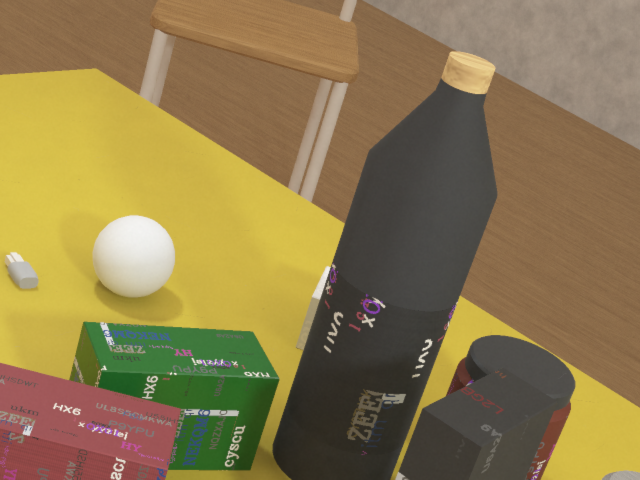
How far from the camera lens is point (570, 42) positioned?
453.8 cm

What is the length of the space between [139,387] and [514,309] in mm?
2197

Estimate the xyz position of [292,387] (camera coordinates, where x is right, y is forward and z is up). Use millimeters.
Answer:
(-19, 897, -103)

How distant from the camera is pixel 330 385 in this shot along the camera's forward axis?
33.75 inches

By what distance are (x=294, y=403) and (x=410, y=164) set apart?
19.7 centimetres

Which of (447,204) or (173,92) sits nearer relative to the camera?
(447,204)

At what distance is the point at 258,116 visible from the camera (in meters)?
3.61

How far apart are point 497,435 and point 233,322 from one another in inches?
16.84

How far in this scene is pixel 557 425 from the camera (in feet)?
2.97

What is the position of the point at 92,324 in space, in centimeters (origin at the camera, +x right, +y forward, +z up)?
(-15.0, 84.9, -5.6)

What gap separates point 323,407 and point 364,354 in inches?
2.05

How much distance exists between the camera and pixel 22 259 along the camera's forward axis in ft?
3.42

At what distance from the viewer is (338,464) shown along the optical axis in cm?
87.5

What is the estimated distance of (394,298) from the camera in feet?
2.69

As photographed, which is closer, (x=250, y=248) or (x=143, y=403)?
(x=143, y=403)

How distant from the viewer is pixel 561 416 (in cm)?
90.7

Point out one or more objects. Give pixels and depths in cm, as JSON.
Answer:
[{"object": "box", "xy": [189, 379], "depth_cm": 83.0}, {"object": "bottle", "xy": [392, 285], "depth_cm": 81.8}]

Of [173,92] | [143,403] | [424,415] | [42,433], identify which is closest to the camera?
[424,415]
